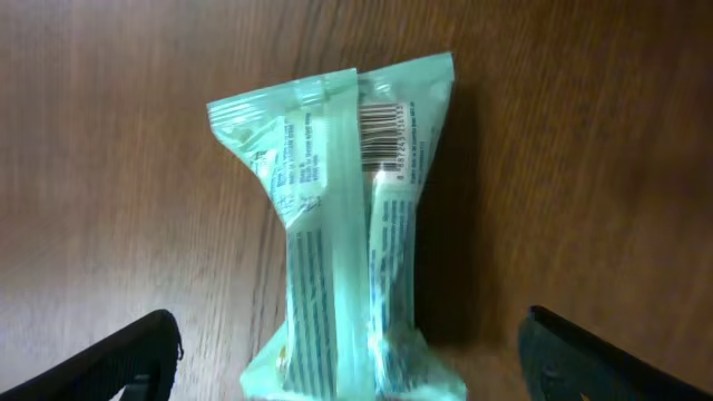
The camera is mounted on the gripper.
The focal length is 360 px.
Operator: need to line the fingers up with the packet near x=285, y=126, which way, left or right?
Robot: left
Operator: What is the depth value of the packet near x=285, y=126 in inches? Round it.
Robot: 4in from the camera.
